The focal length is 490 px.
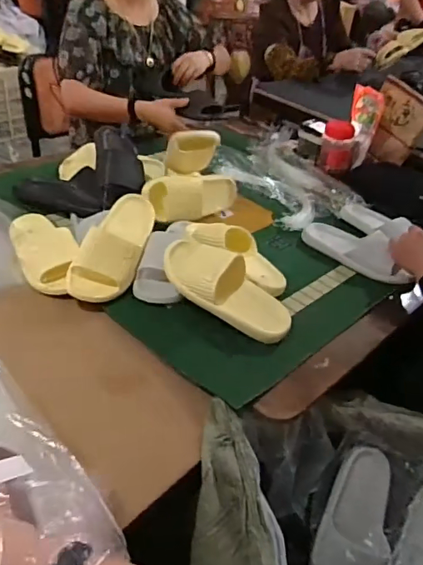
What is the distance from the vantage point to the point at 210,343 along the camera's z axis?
84.4 cm

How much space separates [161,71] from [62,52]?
0.341 meters

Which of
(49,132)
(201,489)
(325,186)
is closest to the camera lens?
(201,489)

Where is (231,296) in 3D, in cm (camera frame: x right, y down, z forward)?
(3.7, 2.4, 85.1)

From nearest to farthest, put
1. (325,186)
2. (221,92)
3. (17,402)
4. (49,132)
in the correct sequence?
(17,402) < (325,186) < (49,132) < (221,92)

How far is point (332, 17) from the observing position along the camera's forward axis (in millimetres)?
2356

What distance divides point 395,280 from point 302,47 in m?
1.641

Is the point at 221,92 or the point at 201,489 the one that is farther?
the point at 221,92

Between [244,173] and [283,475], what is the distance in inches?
33.99

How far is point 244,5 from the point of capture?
8.360ft

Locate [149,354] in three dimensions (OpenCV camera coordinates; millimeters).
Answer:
(-101, 118, 803)

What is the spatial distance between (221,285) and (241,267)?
0.050m

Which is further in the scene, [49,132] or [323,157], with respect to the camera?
[49,132]

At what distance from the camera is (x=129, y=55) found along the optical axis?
156.8cm

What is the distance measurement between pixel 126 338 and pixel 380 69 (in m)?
1.826

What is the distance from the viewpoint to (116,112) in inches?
57.09

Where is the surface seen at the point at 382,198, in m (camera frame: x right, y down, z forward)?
(0.563, -0.275, 1.587)

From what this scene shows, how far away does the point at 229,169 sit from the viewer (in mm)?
1420

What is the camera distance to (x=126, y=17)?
155.8cm

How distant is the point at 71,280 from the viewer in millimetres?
867

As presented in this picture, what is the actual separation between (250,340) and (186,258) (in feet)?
0.605

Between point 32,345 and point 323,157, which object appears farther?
point 323,157

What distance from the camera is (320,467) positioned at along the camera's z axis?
31.76 inches
